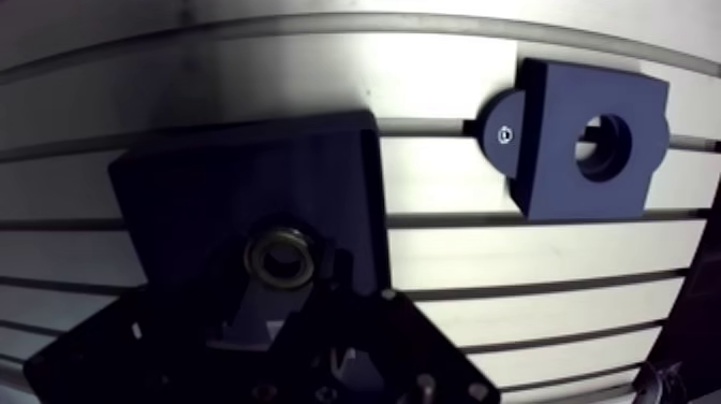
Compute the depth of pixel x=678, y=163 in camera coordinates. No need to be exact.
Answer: 198 mm
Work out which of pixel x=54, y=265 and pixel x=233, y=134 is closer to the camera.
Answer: pixel x=233, y=134
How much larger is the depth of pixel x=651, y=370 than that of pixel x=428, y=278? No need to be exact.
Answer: 69 mm
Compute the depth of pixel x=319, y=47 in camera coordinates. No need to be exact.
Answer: 174 mm
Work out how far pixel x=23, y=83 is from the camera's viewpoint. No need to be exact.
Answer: 171 mm
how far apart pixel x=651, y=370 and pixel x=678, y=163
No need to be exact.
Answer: 224 mm
